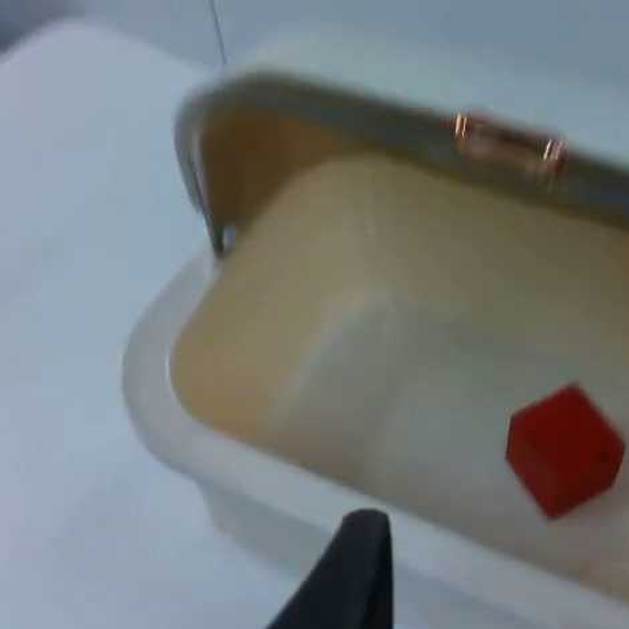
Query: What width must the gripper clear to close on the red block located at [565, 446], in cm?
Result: It measures about 6.8 centimetres.
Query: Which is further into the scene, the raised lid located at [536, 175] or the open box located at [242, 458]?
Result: It would be the open box.
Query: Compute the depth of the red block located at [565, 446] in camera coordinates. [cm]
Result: That's 47.1 centimetres.
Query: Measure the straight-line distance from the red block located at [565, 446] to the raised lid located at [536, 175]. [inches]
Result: About 7.9 inches, straight-line.
